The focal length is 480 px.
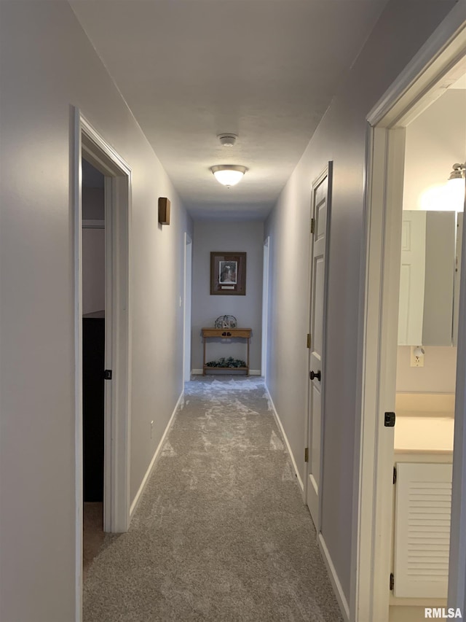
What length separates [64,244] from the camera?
1609mm

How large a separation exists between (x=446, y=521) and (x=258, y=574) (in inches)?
37.0

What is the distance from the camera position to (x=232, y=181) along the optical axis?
3805mm

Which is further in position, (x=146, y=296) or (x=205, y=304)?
(x=205, y=304)

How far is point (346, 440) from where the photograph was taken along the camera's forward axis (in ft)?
6.72

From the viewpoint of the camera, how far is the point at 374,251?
1.76 meters

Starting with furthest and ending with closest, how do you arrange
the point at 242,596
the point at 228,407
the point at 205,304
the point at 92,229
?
the point at 205,304 → the point at 228,407 → the point at 92,229 → the point at 242,596

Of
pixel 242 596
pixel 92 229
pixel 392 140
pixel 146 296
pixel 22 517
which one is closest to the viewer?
pixel 22 517

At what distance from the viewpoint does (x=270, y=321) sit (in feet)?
19.4

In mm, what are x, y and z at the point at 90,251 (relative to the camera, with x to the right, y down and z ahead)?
(-1201, -504, 4039)

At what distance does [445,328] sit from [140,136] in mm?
2014

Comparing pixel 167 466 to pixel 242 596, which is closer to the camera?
pixel 242 596

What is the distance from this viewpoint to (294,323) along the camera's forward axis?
12.4ft

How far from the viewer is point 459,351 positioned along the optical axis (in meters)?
1.02

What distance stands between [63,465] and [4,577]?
1.50 feet

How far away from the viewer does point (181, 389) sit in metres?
5.76

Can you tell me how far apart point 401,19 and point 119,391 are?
2105 mm

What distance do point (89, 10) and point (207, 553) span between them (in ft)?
8.09

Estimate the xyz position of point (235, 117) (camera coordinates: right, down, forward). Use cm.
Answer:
(1, -108, 267)

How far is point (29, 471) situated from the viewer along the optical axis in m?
1.36

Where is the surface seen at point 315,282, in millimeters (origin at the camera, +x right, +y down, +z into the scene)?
(513, -176, 2971)

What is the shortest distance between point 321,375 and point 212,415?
2715 millimetres

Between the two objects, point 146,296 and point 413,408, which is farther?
point 146,296
